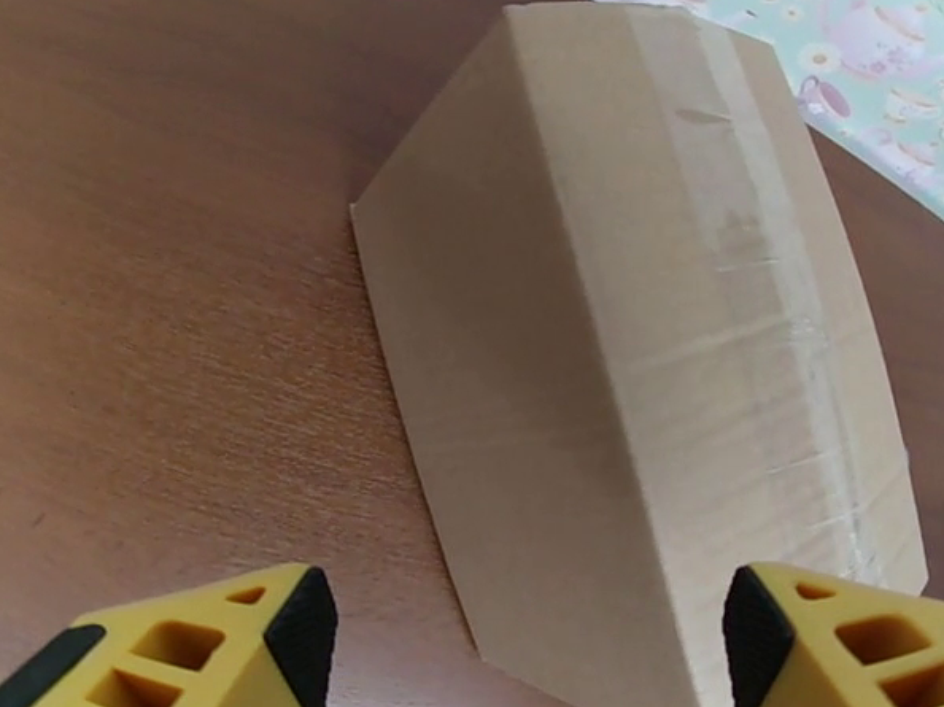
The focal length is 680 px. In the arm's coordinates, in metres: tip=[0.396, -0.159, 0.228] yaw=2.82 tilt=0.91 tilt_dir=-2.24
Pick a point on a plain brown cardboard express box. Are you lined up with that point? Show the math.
Plain brown cardboard express box: at (628, 336)
Spot straight below the gripper: (338, 522)
Offset right in the picture ≈ 0.050 m
Offset up in the picture ≈ 0.058 m
Picture right, in the arm's axes = (cos(yaw), sin(yaw)) = (cos(2.82), sin(2.82)) = (-0.949, 0.316)
Picture up, in the arm's axes = (-sin(yaw), cos(yaw)) = (-0.316, -0.949)
Move = offset right × picture right + offset up × picture up = 0.050 × (-0.949, 0.316) + 0.058 × (-0.316, -0.949) = (-0.066, -0.039) m
Goal = tip + move = (0.396, -0.159) + (-0.066, -0.039) = (0.330, -0.198) m
Distance to move = √((-0.066)² + (-0.039)²) = 0.077 m
Lined up (within 0.02 m)? 0.077 ≥ 0.02, so no
